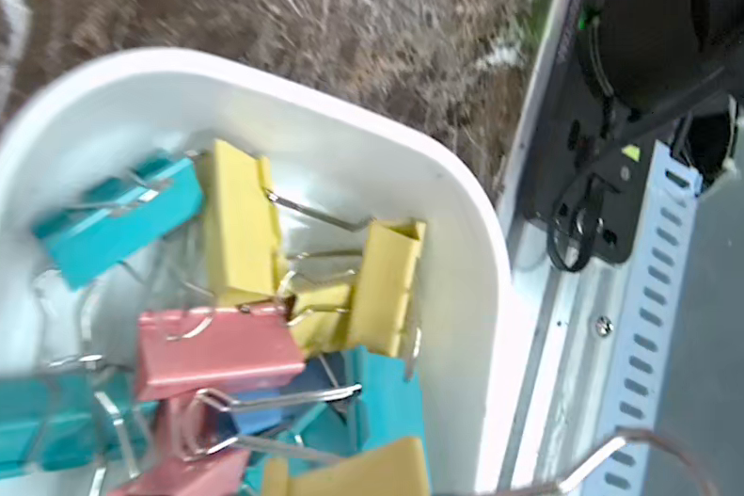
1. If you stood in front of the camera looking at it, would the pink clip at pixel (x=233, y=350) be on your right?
yes
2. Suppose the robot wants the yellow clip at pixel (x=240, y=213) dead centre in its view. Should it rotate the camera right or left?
left
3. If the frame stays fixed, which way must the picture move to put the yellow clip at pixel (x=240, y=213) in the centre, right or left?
right
